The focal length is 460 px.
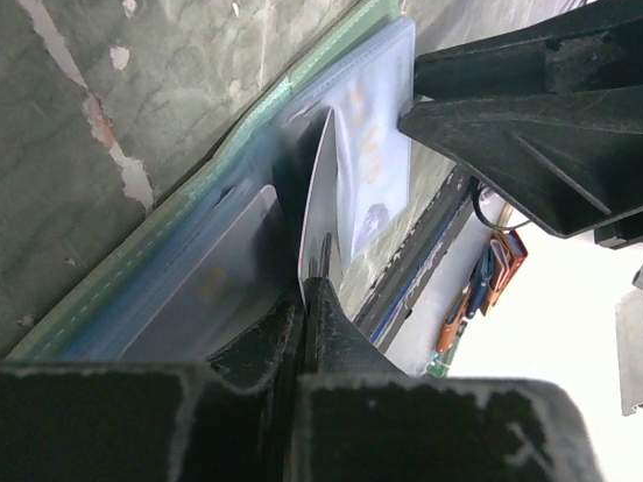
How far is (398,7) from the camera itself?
16.0cm

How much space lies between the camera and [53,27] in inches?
2.73

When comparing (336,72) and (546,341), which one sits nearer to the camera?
(336,72)

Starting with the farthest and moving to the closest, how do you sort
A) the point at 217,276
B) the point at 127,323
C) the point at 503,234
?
the point at 503,234
the point at 217,276
the point at 127,323

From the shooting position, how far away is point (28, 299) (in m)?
0.085

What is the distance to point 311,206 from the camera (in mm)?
137

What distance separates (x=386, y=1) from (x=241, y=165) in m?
0.080

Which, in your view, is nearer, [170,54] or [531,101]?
[170,54]

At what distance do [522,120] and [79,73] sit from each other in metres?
0.123

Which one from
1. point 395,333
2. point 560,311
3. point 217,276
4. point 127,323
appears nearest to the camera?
point 127,323

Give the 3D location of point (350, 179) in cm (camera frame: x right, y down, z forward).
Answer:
(1.0, -2.2, 16.4)

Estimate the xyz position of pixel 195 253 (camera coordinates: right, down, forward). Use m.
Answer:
(-0.031, 0.003, 0.113)

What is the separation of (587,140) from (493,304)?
0.654 metres

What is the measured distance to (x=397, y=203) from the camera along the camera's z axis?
210 mm

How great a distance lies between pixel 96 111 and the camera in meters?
0.081

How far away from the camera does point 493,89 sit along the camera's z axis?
17.1 centimetres

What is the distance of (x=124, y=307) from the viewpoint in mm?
103

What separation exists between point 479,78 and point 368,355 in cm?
12.5

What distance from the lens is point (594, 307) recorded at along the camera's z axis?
3.214 feet

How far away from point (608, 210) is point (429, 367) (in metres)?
0.664

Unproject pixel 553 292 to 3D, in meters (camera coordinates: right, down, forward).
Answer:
(0.520, 0.116, 1.007)

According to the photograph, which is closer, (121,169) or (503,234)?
(121,169)

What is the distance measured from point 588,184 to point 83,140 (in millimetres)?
156
